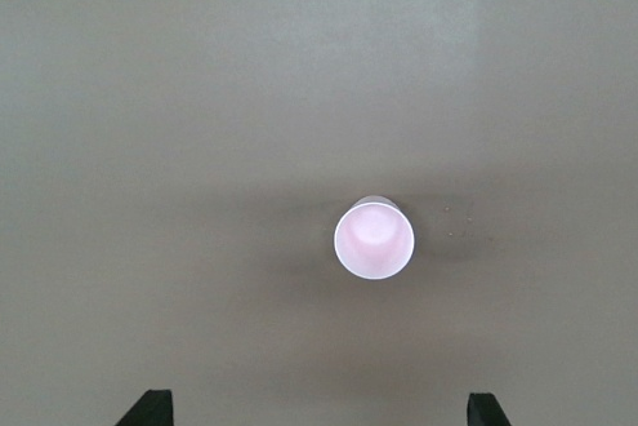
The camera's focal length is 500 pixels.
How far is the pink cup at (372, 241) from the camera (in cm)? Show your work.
True size: about 8.0 cm
Edges: (346, 268), (401, 213)
Apparent size = sqrt((401 - 346)^2 + (268 - 213)^2) = 78 px
Distance = focal length * true size / apparent size = 500 * 8.0 / 78 = 51.3 cm
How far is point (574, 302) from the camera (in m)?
0.57
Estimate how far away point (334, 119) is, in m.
0.53
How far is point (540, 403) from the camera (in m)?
0.61
